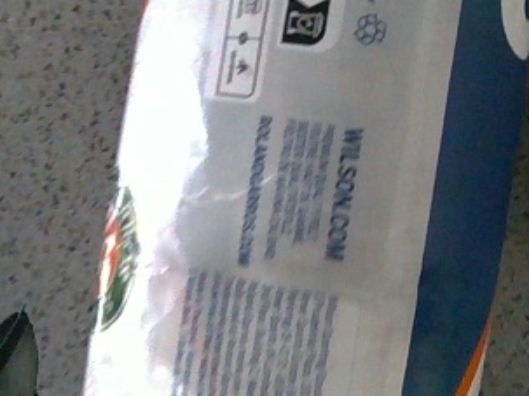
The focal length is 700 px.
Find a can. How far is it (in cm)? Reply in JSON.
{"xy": [322, 124], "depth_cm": 9.8}
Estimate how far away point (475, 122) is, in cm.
10.3
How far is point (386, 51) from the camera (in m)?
0.098
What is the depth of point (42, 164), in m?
0.200
